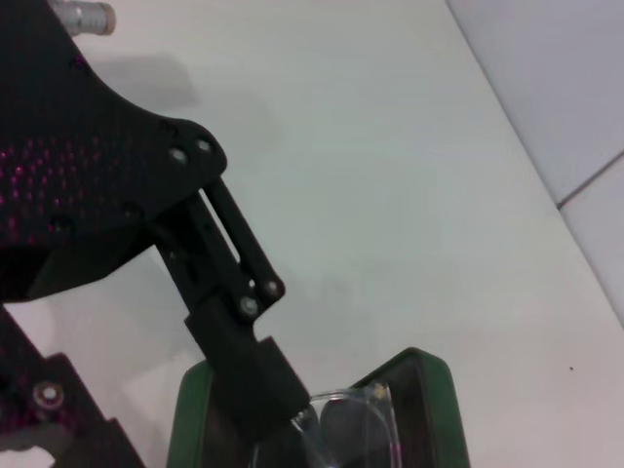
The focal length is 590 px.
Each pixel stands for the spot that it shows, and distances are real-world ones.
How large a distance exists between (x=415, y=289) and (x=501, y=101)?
9.41 inches

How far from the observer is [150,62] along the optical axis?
0.36 metres

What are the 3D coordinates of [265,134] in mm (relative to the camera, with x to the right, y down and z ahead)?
(-34, -64, 374)

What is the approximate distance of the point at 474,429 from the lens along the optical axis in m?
0.32

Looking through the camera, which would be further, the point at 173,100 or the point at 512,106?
the point at 512,106

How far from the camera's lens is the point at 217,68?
38.5 cm

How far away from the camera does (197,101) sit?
36.2 centimetres

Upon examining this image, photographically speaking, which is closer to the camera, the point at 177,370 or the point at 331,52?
the point at 177,370

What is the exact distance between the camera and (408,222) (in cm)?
39.3

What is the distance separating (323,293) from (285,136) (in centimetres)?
11.1

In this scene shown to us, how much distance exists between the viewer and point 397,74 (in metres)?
0.47

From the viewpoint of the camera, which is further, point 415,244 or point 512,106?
point 512,106

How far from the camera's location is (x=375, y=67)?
46.3cm

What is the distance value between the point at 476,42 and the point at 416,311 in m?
0.30

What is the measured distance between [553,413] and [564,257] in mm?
129

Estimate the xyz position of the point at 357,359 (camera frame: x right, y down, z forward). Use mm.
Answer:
(21, 66, 317)

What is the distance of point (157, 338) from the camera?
0.913 ft
